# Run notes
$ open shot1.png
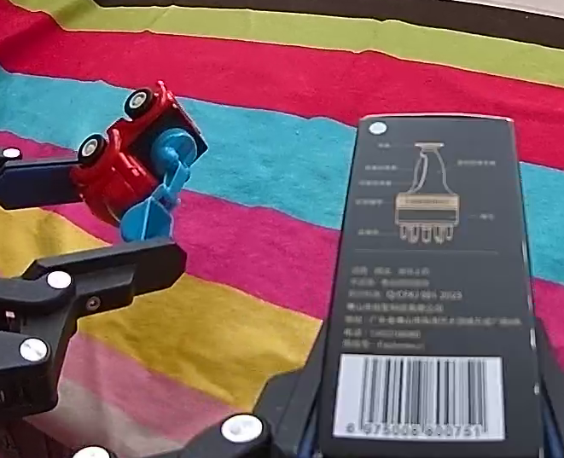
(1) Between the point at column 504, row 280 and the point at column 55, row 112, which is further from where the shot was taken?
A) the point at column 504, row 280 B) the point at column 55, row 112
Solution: B)
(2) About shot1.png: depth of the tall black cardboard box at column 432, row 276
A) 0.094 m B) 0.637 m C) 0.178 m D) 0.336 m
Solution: A)
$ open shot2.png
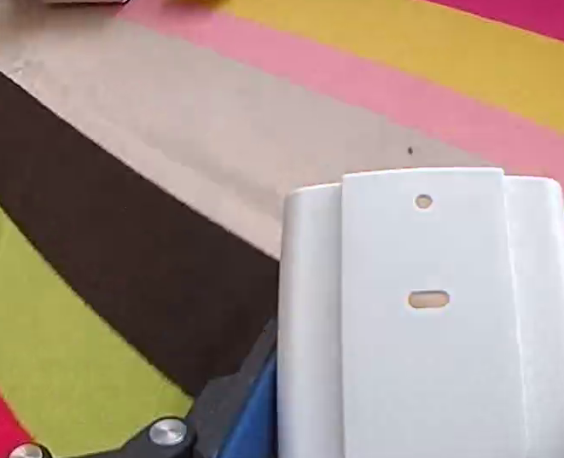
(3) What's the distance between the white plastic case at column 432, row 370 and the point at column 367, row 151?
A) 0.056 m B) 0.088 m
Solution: B)
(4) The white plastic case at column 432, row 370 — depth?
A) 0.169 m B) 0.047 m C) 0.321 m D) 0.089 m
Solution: D)
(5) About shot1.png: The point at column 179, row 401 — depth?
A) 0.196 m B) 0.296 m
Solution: A)
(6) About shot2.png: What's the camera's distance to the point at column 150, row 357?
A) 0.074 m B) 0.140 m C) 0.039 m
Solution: B)
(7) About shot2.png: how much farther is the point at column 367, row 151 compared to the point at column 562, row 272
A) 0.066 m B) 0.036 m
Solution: A)
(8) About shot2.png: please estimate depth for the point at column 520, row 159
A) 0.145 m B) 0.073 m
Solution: A)
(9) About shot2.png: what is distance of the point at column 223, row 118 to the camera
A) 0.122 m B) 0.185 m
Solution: B)
